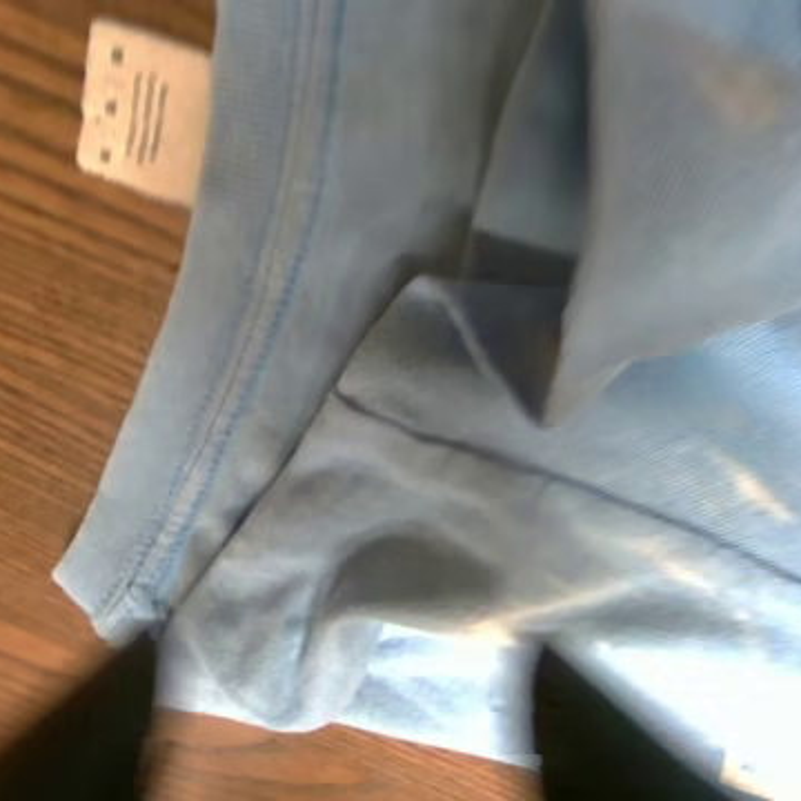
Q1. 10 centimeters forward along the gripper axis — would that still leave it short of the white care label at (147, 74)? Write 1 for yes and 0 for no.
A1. 0

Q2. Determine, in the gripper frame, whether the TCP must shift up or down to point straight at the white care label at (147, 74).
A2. Go up.

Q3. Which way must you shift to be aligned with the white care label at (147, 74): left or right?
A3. Easy: left.

